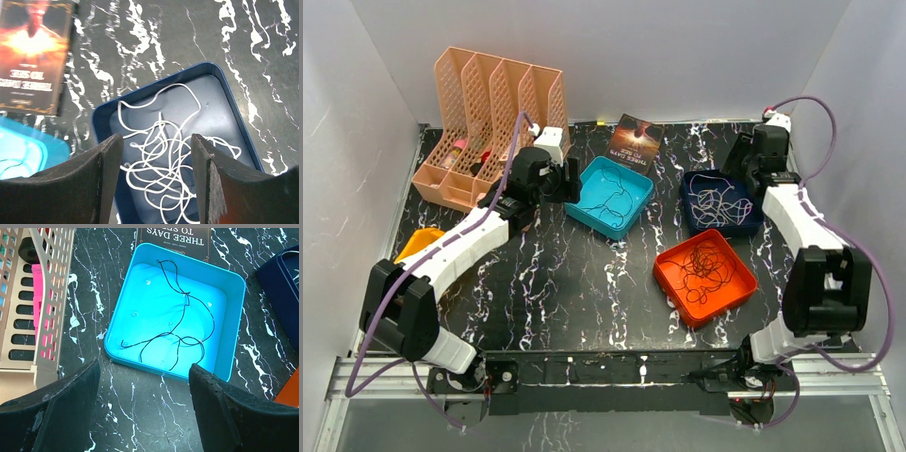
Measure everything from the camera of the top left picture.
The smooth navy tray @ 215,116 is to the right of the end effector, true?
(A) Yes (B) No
(A)
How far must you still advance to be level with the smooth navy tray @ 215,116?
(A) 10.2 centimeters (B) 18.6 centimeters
(A)
